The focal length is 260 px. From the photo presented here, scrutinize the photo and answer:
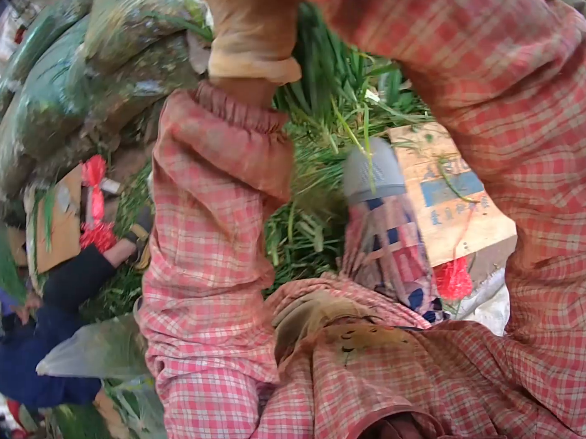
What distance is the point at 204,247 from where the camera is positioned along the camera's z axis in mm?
153

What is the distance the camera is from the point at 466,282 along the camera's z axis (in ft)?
1.713

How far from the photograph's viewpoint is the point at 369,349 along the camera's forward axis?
0.217 metres

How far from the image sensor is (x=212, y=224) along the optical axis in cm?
15.0

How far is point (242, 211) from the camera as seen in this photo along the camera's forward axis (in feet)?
0.487

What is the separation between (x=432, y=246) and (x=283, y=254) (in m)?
0.334

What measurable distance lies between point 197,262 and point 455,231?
52.4cm

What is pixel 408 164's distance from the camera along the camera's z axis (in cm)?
50.9

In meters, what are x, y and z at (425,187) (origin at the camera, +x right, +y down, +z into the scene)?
(0.289, -0.071, 0.502)

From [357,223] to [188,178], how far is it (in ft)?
1.104

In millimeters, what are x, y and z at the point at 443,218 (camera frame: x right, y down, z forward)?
(322, 0, 485)

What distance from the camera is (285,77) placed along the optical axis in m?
0.114

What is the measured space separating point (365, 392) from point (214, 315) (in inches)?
4.55

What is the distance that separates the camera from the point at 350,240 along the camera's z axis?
44.3 cm

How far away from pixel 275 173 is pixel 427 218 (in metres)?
0.456

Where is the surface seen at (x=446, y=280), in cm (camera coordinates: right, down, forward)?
(37.3, 15.7, 53.7)

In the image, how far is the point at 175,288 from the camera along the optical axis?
160 millimetres
